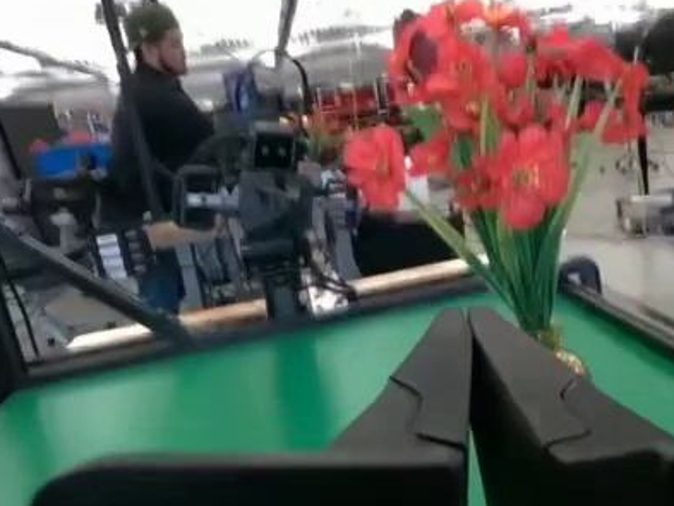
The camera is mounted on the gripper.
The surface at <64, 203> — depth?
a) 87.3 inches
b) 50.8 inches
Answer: a)
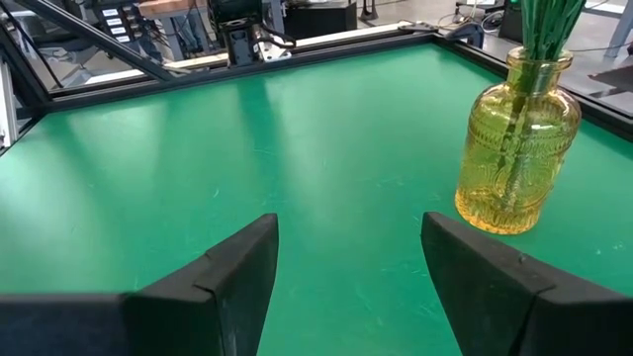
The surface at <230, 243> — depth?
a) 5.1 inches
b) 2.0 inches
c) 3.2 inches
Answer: c)
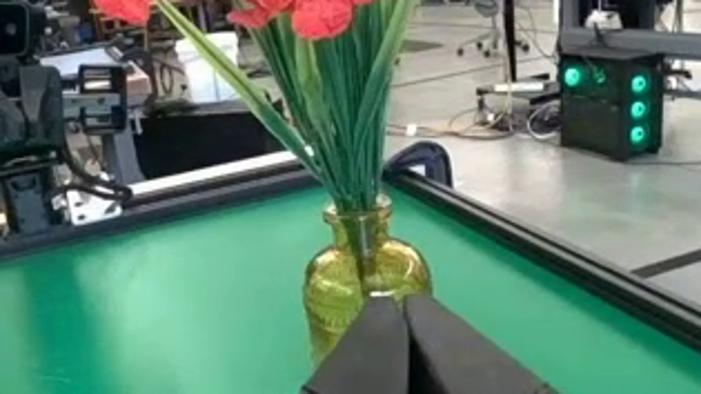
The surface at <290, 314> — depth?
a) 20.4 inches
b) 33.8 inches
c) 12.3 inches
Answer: a)
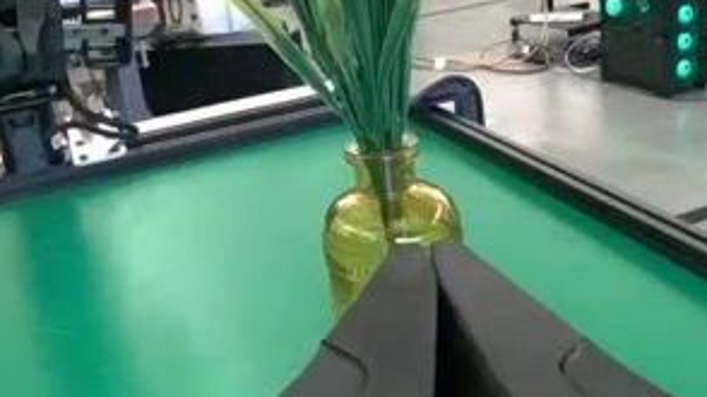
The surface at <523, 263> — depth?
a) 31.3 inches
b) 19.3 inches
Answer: b)
